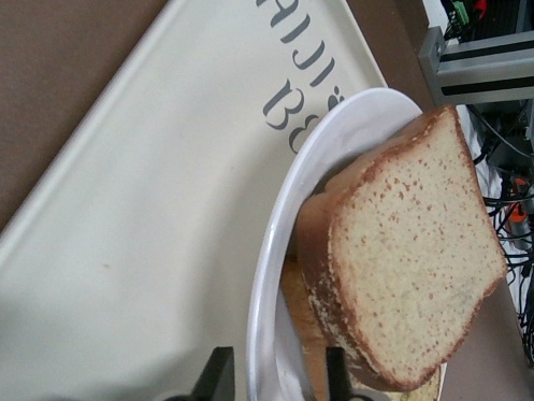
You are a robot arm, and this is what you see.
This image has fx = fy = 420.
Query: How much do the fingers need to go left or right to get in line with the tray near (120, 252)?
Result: The horizontal offset in the image from the tool tip to the tray near (120, 252) is 5 centimeters to the left.
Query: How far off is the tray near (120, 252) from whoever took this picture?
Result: The camera sees the tray near (120, 252) at a depth of 14 centimeters.
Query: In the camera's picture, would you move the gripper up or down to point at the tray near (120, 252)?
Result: Pointing the TCP at the tray near (120, 252) means moving it in the image up.
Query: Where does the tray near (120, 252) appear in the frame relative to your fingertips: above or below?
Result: The tray near (120, 252) appears above the fingertips in the frame.
